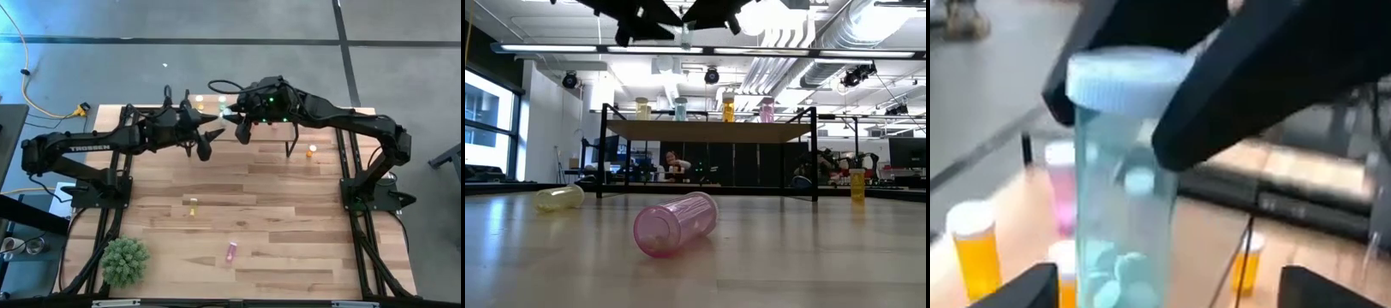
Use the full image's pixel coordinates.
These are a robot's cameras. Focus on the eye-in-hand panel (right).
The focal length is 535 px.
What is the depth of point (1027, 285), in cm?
9.1
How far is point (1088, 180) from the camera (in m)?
0.115
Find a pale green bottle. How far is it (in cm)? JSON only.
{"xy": [1124, 213], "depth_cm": 11.5}
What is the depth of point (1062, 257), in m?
0.275
